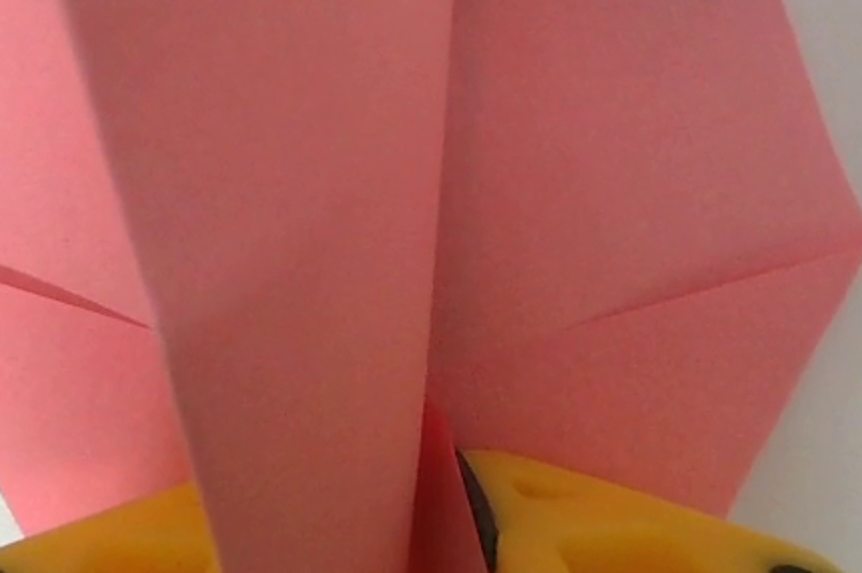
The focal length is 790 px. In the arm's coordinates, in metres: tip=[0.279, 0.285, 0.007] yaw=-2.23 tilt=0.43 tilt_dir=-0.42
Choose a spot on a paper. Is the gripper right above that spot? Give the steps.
Paper: at (123, 293)
Spot straight below the gripper: (383, 488)
Offset right in the image ≈ -0.029 m
Offset up in the image ≈ 0.023 m
Image right, in the arm's axes = (cos(yaw), sin(yaw)) = (cos(-2.23), sin(-2.23)) = (-0.612, -0.790)
Image up, in the arm's axes = (-sin(yaw), cos(yaw)) = (0.790, -0.612)
Move = offset right * image right + offset up * image up = -0.029 * (-0.612, -0.790) + 0.023 * (0.790, -0.612) = (0.036, 0.009) m
Goal = tip + move = (0.279, 0.285) + (0.036, 0.009) = (0.315, 0.294) m
Distance to move = sqrt(0.036^2 + 0.009^2) = 0.037 m
Lined up (within 0.02 m)? 0.037 >= 0.02, so no
